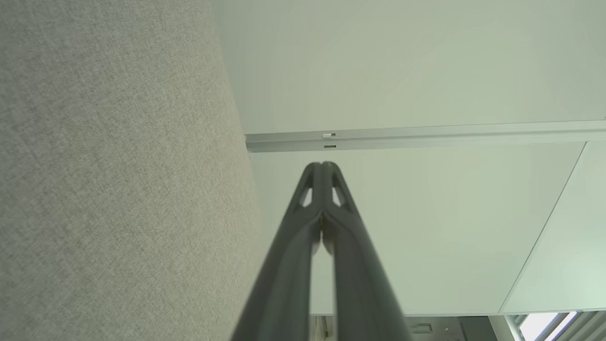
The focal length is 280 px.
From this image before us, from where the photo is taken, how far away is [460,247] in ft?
2.981

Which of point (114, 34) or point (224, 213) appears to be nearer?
point (114, 34)

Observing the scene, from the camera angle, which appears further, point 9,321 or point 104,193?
point 104,193

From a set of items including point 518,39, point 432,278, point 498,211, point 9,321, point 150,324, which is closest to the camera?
point 9,321

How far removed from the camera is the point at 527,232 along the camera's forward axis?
825 millimetres

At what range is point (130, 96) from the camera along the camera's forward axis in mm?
189

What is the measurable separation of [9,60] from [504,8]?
67.0cm

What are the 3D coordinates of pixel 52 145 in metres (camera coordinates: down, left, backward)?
(-0.013, 0.124, -0.137)

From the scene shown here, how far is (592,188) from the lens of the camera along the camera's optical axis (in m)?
0.689

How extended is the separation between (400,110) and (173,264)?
58.5 centimetres

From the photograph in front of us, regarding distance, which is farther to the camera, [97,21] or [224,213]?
[224,213]

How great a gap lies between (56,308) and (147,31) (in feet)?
0.615

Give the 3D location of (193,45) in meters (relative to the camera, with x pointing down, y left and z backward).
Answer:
(-0.125, 0.109, -0.275)

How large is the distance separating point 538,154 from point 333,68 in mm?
557

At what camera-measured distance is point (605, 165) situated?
644 mm

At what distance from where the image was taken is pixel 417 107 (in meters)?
0.639

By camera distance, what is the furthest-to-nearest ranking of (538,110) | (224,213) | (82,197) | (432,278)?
(432,278) > (538,110) > (224,213) > (82,197)

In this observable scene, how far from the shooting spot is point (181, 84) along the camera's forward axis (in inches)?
9.81

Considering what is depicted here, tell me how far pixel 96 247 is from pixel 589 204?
1.077 metres

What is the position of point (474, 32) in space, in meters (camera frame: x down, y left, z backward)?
(-0.271, -0.337, -0.512)

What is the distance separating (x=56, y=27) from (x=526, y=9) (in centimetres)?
67.4

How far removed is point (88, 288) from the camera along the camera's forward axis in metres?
0.157

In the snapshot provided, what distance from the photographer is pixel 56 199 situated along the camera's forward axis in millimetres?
139
